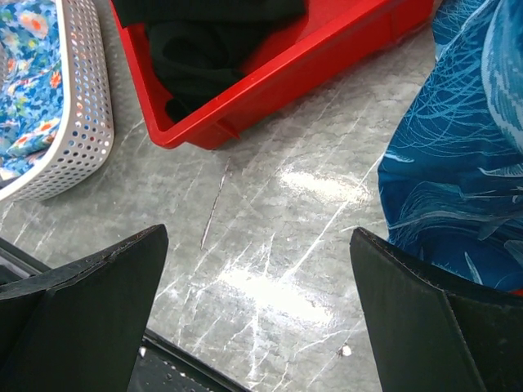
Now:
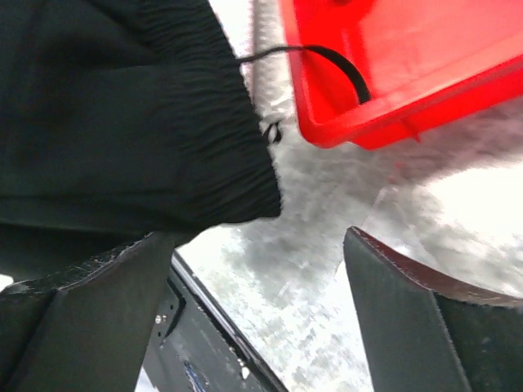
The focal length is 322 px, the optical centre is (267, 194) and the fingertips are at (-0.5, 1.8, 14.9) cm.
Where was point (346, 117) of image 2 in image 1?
[180, 125]
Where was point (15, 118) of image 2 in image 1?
out of view
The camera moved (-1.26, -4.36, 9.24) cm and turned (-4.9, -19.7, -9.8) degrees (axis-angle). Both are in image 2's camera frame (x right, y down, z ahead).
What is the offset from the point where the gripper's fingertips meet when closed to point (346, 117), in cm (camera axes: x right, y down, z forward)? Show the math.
Match in image 1: (180, 125)
Lens distortion: small
With the camera's turn undone = (180, 125) rotated by (4.9, 19.7, 9.8) degrees = (307, 93)
Parallax in x = 307 - 346 = -39 px
Pixels from centre = 307 - 267 = 40 px
Depth = (focal length × move right - pixels from centre × move ahead) / parallax = (322 × (-1.26) - 40 × 9.24) / (-39) = (-405.72 - 369.6) / (-39) = -775.32 / (-39) = 19.9 cm
Right of the camera = (x - centre x) × depth / focal length = (346 - 267) × 19.9 / 322 = 4.9 cm
Down from the camera = (y - centre y) × depth / focal length = (117 - 194) × 19.9 / 322 = -4.8 cm
From the fingertips = (right, down, depth) - fingertips = (4.9, -4.8, 19.9) - (-0.5, 1.8, 14.9) = (5.4, -6.6, 5.0) cm
Between the fingers? no
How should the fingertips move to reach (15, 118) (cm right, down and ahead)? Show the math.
Match in image 1: out of view, so can't triangulate
Estimated depth ≈ 13.2 cm
Right of the camera ≈ -10.5 cm
Down from the camera ≈ -3.2 cm
From the fingertips = (right, down, depth) - fingertips = (-10.5, -3.2, 13.2) - (-0.5, 1.8, 14.9) = (-10.0, -5.0, -1.7) cm
Between the fingers? no
